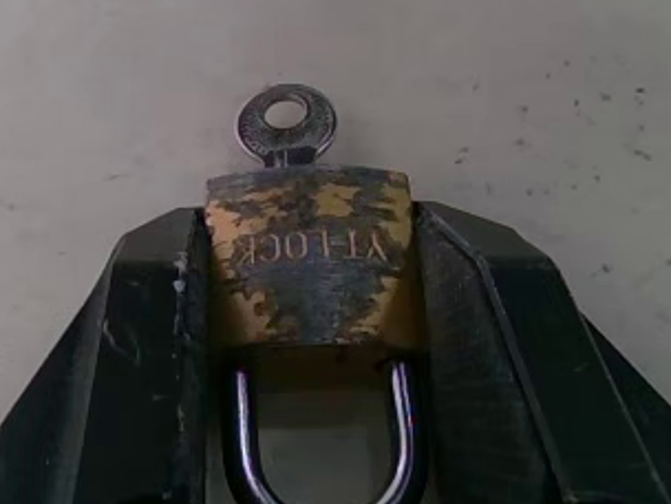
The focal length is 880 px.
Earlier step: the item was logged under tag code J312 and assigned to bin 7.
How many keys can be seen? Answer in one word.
One
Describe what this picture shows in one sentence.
A worn padlock with a key in it is held between two black gripper fingers above a pale, speckled surface.
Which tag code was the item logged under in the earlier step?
The item was logged under tag code J312.
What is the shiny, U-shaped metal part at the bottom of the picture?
It is the shackle of a padlock.
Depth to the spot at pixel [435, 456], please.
Roughly 3.4 inches from the viewpoint.
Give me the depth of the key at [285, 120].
Close to 4.5 inches.
